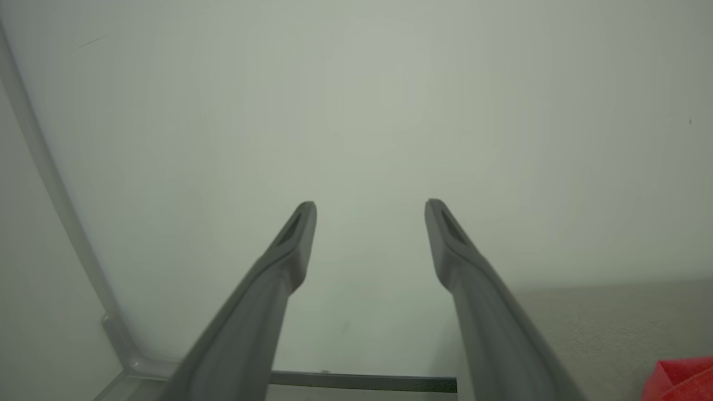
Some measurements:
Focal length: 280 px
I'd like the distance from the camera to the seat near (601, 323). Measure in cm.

34.0 cm

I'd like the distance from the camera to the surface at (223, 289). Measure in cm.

61.0 cm

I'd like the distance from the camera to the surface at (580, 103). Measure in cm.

36.7 cm

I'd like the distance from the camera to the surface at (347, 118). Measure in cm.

43.1 cm

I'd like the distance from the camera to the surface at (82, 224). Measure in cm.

60.7 cm

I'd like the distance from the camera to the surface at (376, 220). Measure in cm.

48.7 cm

